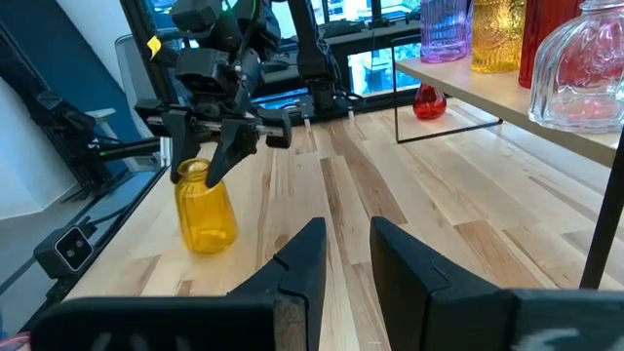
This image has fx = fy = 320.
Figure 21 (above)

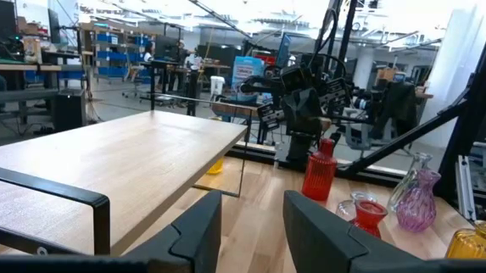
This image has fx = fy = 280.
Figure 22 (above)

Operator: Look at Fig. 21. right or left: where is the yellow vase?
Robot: Left.
